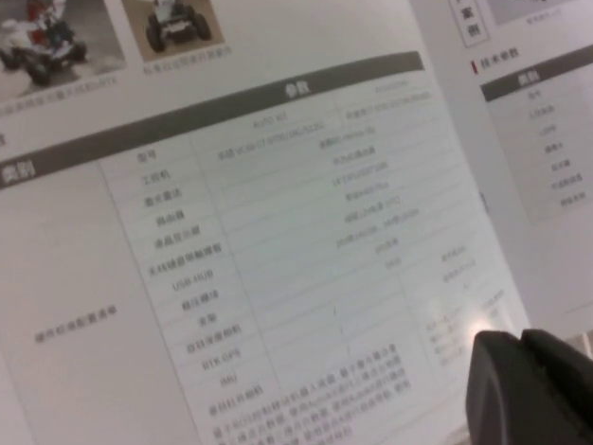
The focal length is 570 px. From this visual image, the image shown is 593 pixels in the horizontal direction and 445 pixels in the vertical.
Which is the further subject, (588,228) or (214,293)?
(588,228)

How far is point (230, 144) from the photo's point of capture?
0.697 ft

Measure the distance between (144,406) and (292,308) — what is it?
0.199 feet

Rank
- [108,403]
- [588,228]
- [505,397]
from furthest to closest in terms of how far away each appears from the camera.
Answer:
1. [588,228]
2. [108,403]
3. [505,397]

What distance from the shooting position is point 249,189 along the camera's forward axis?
21.2 centimetres

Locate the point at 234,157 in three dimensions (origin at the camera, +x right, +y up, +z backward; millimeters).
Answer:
(-23, 24, -212)

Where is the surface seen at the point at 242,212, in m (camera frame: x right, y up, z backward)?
(-0.020, 0.004, -0.210)

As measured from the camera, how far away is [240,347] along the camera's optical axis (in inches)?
7.95

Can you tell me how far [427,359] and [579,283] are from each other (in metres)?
0.084

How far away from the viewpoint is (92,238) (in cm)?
19.2

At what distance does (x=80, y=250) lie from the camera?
0.190 m

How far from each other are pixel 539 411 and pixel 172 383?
0.453 feet

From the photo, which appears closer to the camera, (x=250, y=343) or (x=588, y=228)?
(x=250, y=343)

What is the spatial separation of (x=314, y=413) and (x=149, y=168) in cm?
10.6

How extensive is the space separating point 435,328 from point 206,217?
101mm

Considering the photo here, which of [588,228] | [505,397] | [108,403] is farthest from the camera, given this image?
[588,228]

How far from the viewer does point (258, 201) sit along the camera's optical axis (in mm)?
212

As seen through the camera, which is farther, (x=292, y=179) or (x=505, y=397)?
(x=292, y=179)

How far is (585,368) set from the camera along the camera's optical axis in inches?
3.67

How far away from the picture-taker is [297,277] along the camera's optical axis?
213mm

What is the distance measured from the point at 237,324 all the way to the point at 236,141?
6.7 centimetres

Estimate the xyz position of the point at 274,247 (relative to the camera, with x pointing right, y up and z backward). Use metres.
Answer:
(-0.008, -0.009, -0.212)

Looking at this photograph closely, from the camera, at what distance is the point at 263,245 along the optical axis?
0.691 feet
